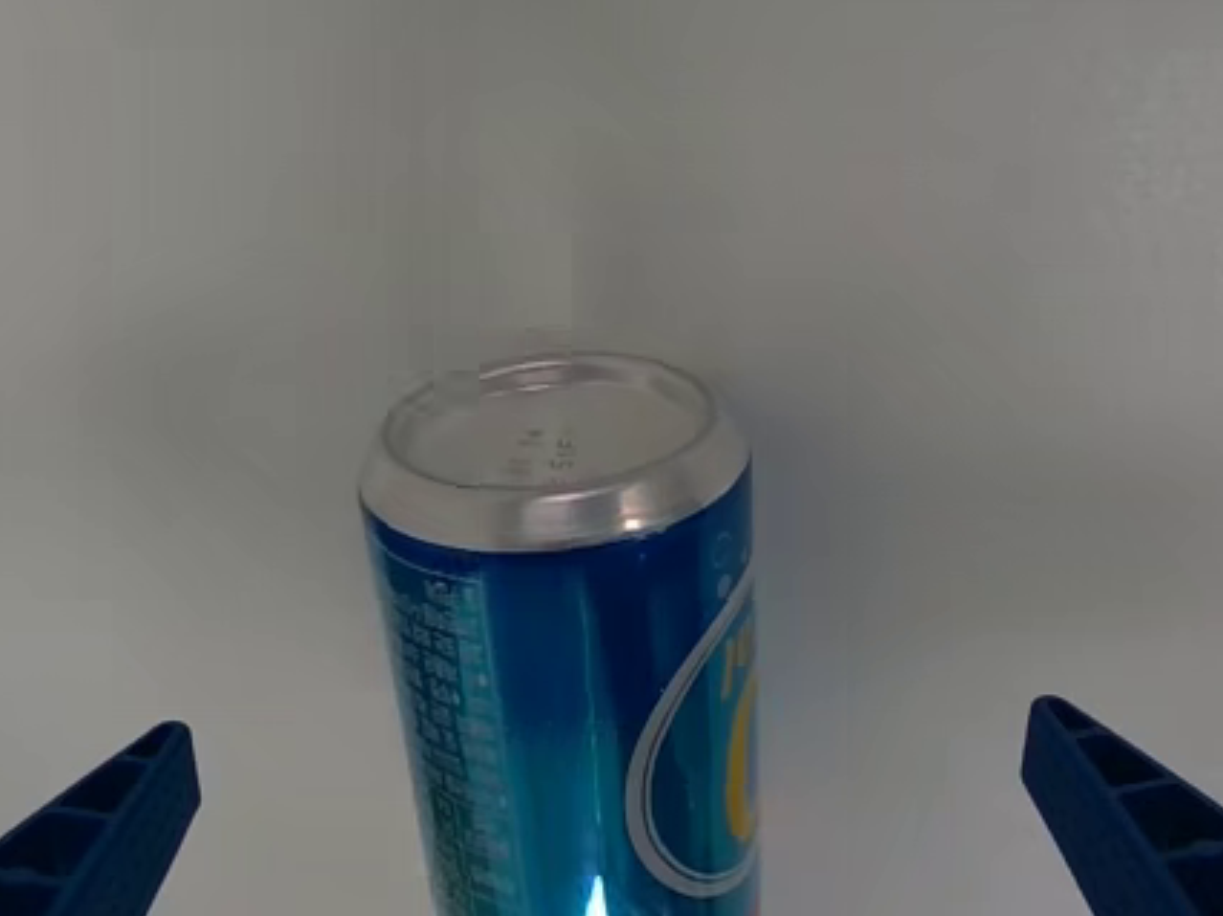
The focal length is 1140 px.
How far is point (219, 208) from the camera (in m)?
0.180
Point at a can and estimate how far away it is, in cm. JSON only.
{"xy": [567, 604], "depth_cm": 13.3}
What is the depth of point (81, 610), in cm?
22.8
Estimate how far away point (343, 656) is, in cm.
21.3
